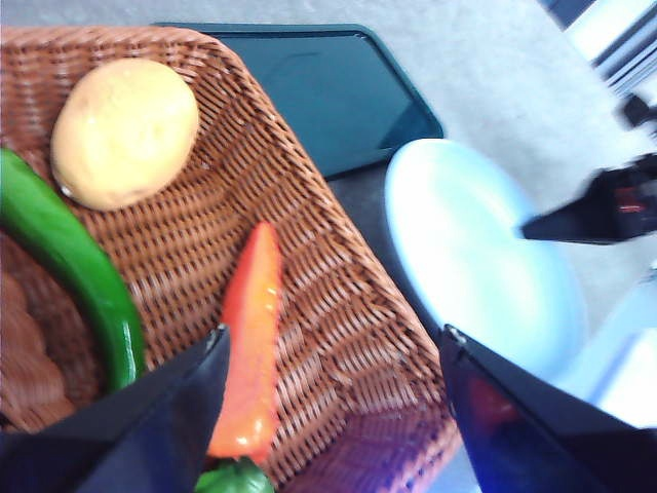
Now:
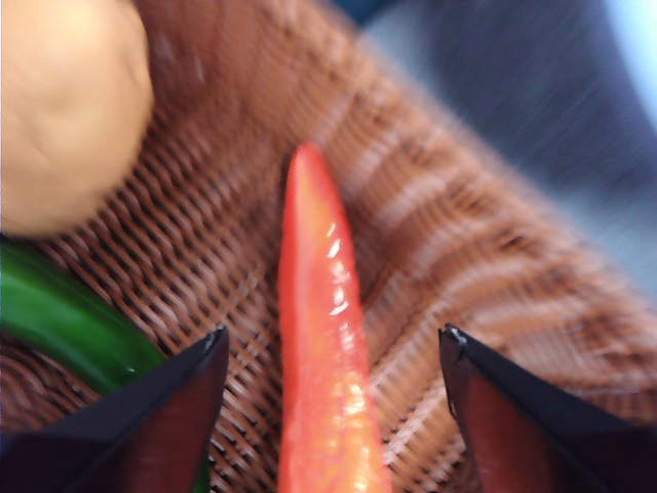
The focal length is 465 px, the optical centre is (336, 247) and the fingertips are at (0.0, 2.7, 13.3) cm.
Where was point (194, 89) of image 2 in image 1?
[202, 172]
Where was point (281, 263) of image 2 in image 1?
[232, 286]
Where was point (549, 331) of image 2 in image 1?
[382, 370]
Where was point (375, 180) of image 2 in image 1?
[307, 249]
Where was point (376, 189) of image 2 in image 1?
[305, 256]
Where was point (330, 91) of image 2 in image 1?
[297, 190]
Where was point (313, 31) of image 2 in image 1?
[299, 158]
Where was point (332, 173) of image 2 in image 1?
[279, 241]
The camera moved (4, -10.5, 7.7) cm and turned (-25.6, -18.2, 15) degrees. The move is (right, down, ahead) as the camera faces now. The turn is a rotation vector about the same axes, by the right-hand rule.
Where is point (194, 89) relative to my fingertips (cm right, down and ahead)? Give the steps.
Same point in image 1: (202, 172)
Lens distortion: small
Corrected for the turn = (202, 172) rotated by (25.6, 18.2, -15) degrees = (298, -38)
Disparity in y = -38 − 89 = -127 px
Pixels from centre = -38 − 247 = -285 px
Depth = (focal length × move down − pixels from centre × move ahead) / disparity = (465 × (-10.5) − (-285) × 7.7) / (-127) = (-4882.5 − (-2194.5)) / (-127) = -2688 / (-127) = 21.2 cm
Right of the camera = (x − centre x) × depth / focal length = (194 − 336) × 21.2 / 465 = -6.5 cm
Down from the camera = (y − centre y) × depth / focal length = (89 − 247) × 21.2 / 465 = -7.2 cm
Offset = (right, down, depth) − fingertips = (-6.5, -7.2, 21.2) − (0.0, 2.7, 13.3) = (-6.5, -9.9, 7.9) cm
Between the fingers? no
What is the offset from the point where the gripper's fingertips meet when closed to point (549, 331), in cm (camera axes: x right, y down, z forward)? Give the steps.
Same point in image 1: (382, 370)
Lens distortion: small
Corrected for the turn = (382, 370) rotated by (25.6, 18.2, -15) degrees = (546, 122)
Disparity in y = 122 − 331 = -209 px
Pixels from centre = 122 − 247 = -125 px
Depth = (focal length × move down − pixels from centre × move ahead) / disparity = (465 × (-10.5) − (-125) × 7.7) / (-209) = (-4882.5 − (-962.5)) / (-209) = -3920 / (-209) = 18.8 cm
Right of the camera = (x − centre x) × depth / focal length = (549 − 336) × 18.8 / 465 = 8.6 cm
Down from the camera = (y − centre y) × depth / focal length = (331 − 247) × 18.8 / 465 = 3.4 cm
Offset = (right, down, depth) − fingertips = (8.6, 3.4, 18.8) − (0.0, 2.7, 13.3) = (8.6, 0.7, 5.5) cm
Between the fingers? no
